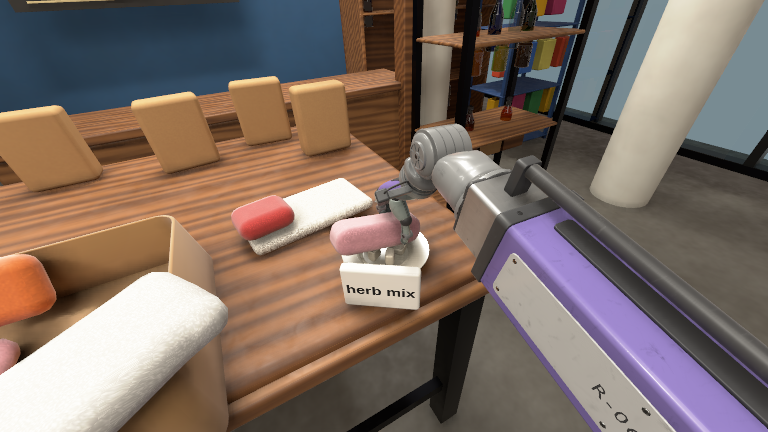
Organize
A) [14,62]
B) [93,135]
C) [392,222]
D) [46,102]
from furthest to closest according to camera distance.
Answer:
[46,102], [14,62], [93,135], [392,222]

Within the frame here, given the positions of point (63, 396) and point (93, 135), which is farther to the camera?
point (93, 135)

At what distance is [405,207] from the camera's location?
20.48 inches

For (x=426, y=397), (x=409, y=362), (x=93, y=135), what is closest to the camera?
(x=426, y=397)

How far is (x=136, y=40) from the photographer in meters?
2.339

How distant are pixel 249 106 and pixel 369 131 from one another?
1.155 metres

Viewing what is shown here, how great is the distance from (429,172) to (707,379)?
29.2 centimetres

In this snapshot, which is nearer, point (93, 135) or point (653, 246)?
point (93, 135)

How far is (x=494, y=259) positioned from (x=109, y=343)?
1.223 ft

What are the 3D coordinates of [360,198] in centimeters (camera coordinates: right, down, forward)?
(-5.9, -4.4, 74.7)

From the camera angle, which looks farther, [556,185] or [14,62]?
[14,62]

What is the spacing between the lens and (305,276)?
0.583 metres

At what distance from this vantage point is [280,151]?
1.078 metres

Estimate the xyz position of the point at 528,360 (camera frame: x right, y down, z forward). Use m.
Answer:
(0.596, 0.596, 1.234)

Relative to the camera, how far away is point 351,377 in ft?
3.962

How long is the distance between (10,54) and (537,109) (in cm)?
422.0

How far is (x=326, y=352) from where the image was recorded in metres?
0.472

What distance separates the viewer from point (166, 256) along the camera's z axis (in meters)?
0.598

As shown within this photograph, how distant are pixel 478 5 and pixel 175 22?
8.062 feet

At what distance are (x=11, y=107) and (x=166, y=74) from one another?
3.418ft

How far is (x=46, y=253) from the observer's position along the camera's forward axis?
48.9 centimetres

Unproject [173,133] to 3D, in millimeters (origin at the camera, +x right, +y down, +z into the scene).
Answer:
(-641, -251, 911)

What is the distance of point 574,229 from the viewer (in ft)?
0.828
